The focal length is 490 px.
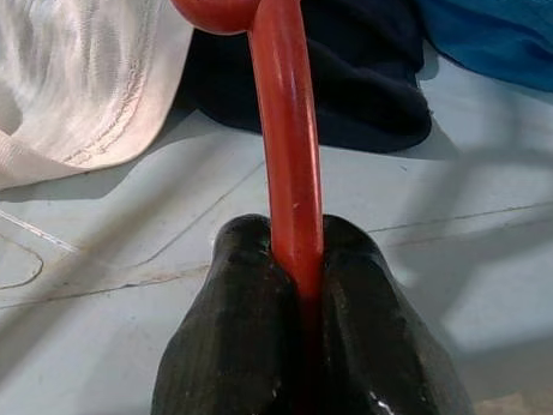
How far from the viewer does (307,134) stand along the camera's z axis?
77 millimetres

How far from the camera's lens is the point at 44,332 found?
14.7 centimetres

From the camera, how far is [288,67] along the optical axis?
0.08m

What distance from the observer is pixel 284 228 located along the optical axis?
75 mm

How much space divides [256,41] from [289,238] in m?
0.03

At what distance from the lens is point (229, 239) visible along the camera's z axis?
8.1 cm

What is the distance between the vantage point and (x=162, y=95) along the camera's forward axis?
0.630ft

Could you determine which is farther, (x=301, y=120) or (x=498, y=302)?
(x=498, y=302)

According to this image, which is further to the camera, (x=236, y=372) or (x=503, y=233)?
(x=503, y=233)

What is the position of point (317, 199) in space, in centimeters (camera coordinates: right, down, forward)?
(0.6, -0.1, 7.6)

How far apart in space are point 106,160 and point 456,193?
0.13m

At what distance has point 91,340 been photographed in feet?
0.48

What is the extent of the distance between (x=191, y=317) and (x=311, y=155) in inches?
1.20

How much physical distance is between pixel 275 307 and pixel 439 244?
0.384 ft

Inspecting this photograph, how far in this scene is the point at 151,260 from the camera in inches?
6.46

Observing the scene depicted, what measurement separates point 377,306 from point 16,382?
0.12m

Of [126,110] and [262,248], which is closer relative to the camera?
[262,248]

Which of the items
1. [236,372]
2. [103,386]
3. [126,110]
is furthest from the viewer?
[126,110]

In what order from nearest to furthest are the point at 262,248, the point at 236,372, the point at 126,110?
the point at 236,372 < the point at 262,248 < the point at 126,110

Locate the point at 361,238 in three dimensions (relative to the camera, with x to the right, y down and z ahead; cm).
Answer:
(1.4, 0.5, 8.2)

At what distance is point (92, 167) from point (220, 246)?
12.1 centimetres

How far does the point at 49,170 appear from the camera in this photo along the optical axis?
181 millimetres

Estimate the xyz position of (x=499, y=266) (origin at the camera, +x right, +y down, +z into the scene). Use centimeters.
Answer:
(7.4, 2.0, 16.5)
